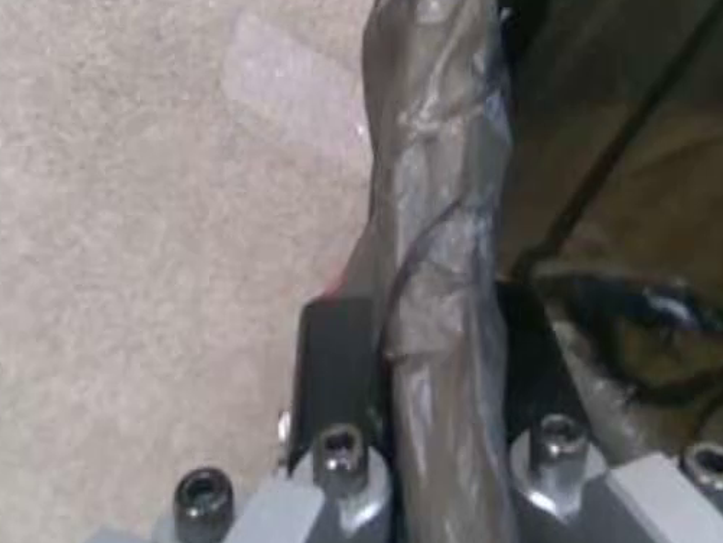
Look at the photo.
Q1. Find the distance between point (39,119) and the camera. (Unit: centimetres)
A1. 33 cm, roughly.

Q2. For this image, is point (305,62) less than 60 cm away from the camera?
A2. Yes.

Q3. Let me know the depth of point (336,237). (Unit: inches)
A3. 14 in.

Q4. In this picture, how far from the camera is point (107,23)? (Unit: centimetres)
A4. Around 36 cm.

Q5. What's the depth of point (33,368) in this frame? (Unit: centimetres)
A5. Point (33,368) sits about 30 cm away.

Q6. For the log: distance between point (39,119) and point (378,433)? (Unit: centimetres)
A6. About 28 cm.

